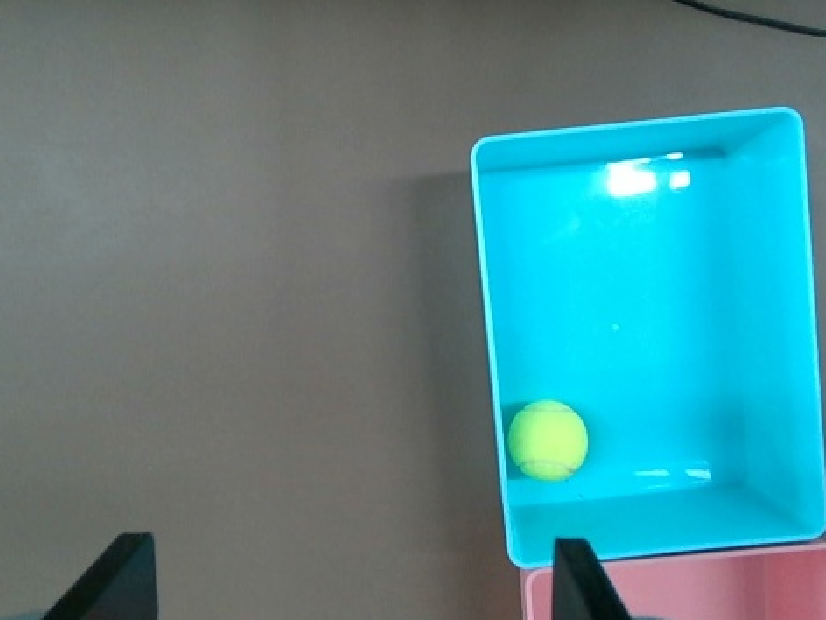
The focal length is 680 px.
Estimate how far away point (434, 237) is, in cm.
58.9
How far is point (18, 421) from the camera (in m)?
0.60
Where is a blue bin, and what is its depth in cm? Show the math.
Location: (786, 324)
Edges: (634, 122), (675, 553)
Span in the image = √((675 − 634)² + (553 − 122)²) = 433 px
Real span ≈ 31.9 cm
Distance = focal length × real span / span in the image = 680 × 31.9 / 433 = 50.1 cm
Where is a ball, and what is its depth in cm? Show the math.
Location: (550, 442)
Edges: (506, 440), (588, 440)
Span in the image = 588 − 506 = 82 px
Real span ≈ 6.6 cm
Distance = focal length × real span / span in the image = 680 × 6.6 / 82 = 54.7 cm
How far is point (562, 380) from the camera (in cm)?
59.6
